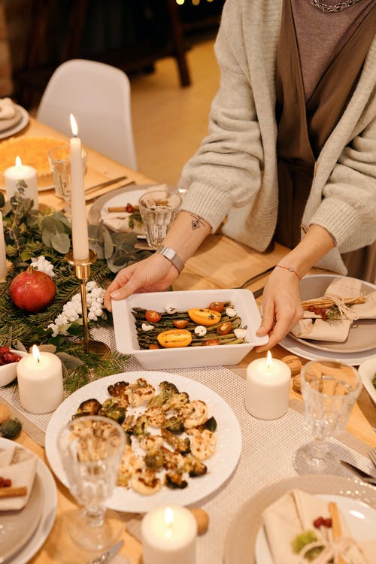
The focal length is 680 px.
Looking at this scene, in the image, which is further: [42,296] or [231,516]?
[42,296]

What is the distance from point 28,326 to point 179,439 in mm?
444

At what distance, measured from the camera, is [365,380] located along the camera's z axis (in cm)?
122

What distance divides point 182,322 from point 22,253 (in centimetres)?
45

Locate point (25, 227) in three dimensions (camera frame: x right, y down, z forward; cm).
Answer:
(-39, -13, 165)

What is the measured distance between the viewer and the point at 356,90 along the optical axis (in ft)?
4.83

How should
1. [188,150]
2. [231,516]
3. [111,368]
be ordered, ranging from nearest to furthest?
[231,516], [111,368], [188,150]

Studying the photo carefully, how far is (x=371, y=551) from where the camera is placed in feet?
2.87

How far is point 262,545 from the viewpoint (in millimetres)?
918

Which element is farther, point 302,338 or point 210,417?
point 302,338

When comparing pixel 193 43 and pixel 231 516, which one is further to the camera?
pixel 193 43

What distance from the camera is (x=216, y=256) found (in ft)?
5.61

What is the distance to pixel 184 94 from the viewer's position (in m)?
5.31

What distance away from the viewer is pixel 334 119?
5.08 ft

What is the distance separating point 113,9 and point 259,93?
3831 millimetres

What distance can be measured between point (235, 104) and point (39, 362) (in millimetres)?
841

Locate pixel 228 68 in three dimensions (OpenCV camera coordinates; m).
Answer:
(0.10, -0.52, 1.64)

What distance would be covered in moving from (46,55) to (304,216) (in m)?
3.91

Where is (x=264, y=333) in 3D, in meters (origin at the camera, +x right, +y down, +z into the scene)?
(0.15, 0.10, 1.30)

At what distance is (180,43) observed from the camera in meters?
5.15

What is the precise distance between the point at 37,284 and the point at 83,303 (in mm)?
182

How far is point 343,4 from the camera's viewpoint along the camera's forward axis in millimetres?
1494

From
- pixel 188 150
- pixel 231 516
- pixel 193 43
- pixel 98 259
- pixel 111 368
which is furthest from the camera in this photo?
pixel 193 43
